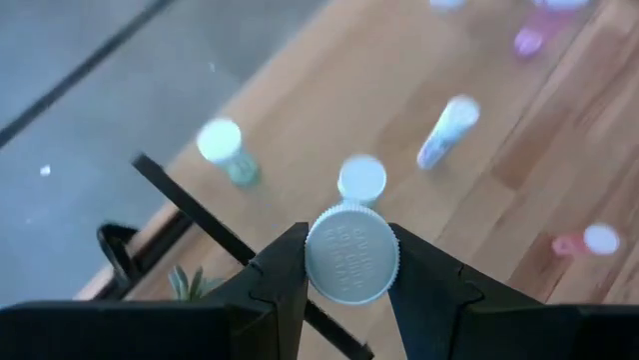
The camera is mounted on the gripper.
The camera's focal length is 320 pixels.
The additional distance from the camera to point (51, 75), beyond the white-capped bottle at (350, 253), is 1389mm.
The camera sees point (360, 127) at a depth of 256mm.
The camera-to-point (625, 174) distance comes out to 383mm.
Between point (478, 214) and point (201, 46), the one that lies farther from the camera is point (201, 46).
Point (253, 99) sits 268mm from the camera.
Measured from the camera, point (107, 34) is 1533mm away.
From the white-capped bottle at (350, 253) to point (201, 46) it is 1641mm.
